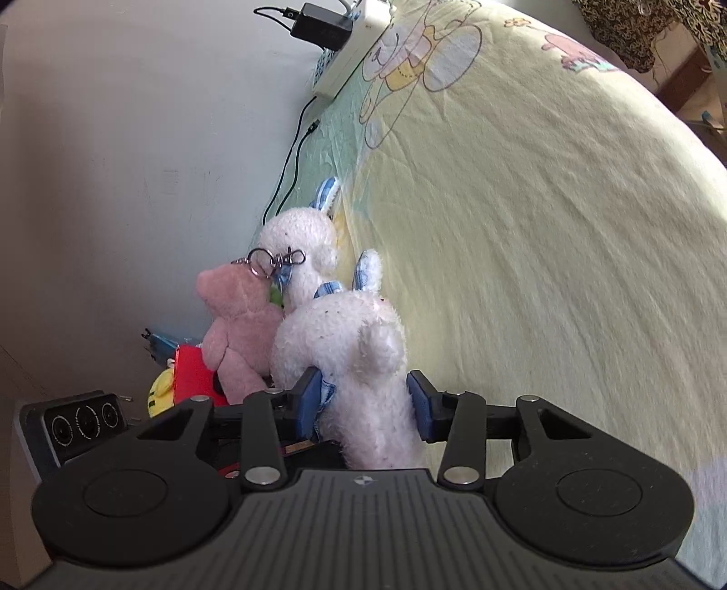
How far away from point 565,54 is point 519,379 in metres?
0.157

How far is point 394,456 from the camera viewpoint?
0.119 meters

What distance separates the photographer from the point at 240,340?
267 mm

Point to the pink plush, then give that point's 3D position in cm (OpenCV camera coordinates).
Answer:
(236, 326), at (-10.9, 2.8, 27.1)

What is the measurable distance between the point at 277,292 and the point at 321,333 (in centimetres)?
17.5

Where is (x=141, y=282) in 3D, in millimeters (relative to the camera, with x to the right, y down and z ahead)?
(-644, -30, 819)

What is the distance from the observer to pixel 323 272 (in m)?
0.260

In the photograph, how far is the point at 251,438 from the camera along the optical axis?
6.7cm

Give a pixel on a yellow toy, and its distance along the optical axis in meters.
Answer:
(161, 395), 0.306 meters

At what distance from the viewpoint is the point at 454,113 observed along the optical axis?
18.5 centimetres

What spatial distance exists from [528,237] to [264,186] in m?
0.624

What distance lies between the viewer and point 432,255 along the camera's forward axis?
7.31 inches

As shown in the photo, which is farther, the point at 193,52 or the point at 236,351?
the point at 193,52

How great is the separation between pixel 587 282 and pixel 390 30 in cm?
35.1

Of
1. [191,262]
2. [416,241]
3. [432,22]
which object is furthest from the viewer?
[191,262]

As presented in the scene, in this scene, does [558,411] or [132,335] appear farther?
[132,335]

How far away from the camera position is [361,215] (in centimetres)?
27.4

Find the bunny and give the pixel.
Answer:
(346, 346)

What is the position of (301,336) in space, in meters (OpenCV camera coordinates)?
(-0.027, 0.018, 0.141)

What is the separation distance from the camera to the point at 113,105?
1.354 feet
